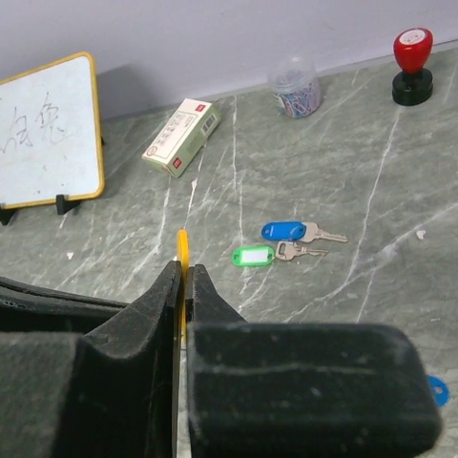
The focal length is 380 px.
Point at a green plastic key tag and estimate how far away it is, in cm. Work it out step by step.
Location: (246, 257)
Opposite edges: (232, 256), (274, 256)
Apparent size = 274 − 232 = 42 px
Physical size ≈ 4.7 cm
Distance from the camera = focal length × physical size / apparent size = 380 × 4.7 / 42 = 42.5 cm
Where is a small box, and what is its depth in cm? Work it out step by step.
Location: (196, 118)
Opposite edges: (158, 169), (208, 102)
Apparent size = √((208 − 158)² + (169 − 102)²) = 84 px
Physical size ≈ 11.8 cm
Distance from the camera = focal length × physical size / apparent size = 380 × 11.8 / 84 = 53.4 cm
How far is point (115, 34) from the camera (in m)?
0.56
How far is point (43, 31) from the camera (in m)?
0.58
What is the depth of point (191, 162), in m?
0.53
